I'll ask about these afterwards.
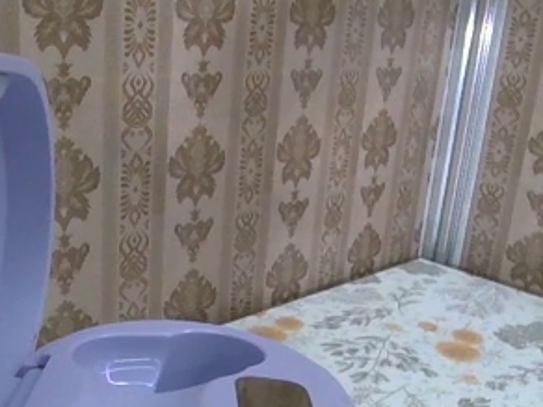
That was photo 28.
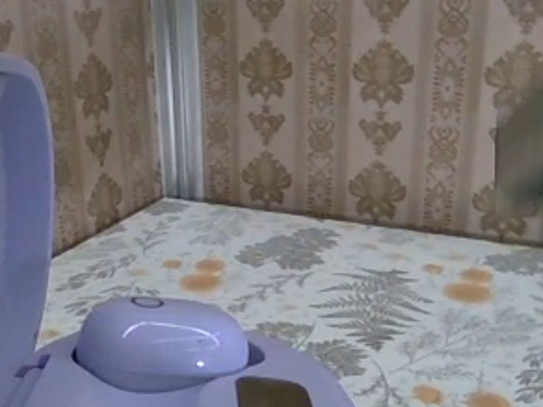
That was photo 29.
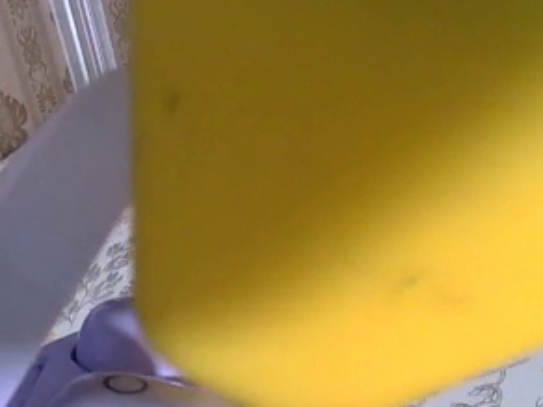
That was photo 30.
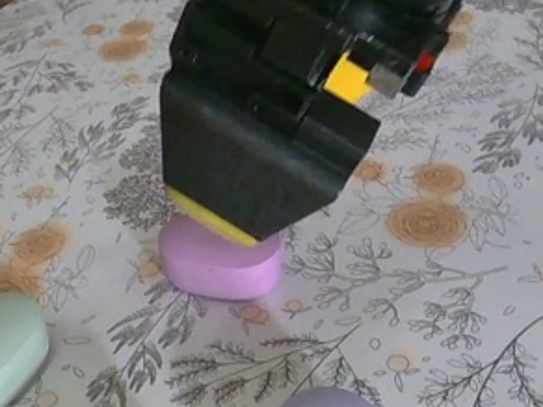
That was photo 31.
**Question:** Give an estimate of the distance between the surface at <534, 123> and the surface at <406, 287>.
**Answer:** Best guess: 16.6 cm.

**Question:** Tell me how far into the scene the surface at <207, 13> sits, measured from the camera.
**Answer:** The surface at <207, 13> sits about 20.2 cm away.

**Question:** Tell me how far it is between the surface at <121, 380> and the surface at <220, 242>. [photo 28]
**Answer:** roughly 61.6 cm

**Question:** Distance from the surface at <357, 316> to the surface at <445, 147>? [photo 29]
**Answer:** Roughly 28.6 cm.

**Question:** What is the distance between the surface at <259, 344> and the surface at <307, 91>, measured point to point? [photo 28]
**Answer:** About 67.0 cm apart.

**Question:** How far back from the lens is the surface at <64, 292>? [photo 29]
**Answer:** That's 65.9 cm.

